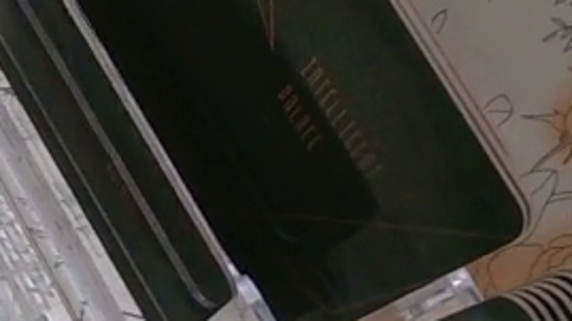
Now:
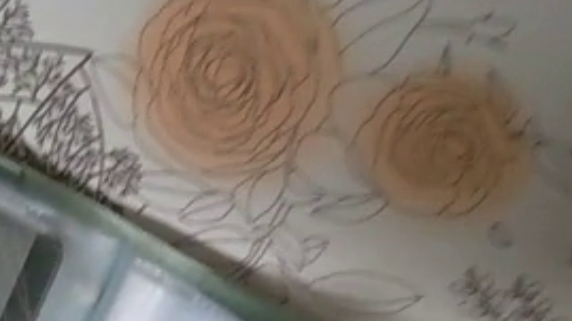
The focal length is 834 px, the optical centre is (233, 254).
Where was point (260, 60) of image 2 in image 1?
out of view
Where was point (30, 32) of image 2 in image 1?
out of view
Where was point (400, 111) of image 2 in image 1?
out of view
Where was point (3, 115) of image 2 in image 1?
out of view
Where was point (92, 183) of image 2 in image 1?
out of view
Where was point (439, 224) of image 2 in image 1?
out of view
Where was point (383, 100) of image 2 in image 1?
out of view
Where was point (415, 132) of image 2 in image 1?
out of view
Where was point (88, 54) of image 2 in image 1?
out of view
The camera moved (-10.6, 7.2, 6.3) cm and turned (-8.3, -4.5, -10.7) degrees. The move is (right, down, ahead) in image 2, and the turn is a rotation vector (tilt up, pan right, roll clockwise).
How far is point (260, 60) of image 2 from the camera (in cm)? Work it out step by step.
Match in image 1: out of view, so can't triangulate
Estimated depth ≈ 16.0 cm
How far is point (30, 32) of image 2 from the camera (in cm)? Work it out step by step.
Match in image 1: out of view, so can't triangulate
Estimated depth ≈ 16.9 cm
